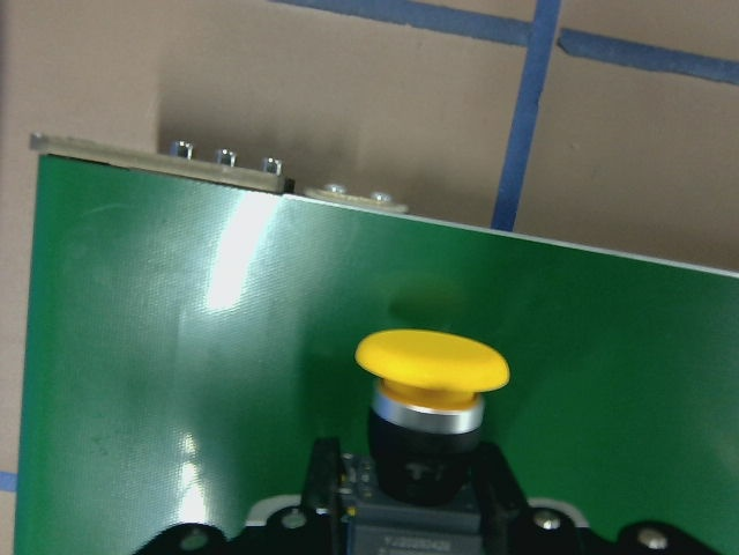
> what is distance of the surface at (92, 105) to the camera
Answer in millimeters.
Approximately 226 millimeters.
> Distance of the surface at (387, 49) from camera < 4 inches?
No
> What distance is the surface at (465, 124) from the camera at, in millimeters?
Around 226 millimeters.
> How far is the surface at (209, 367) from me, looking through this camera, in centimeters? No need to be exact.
It's 17 centimeters away.
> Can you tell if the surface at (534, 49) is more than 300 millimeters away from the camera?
No
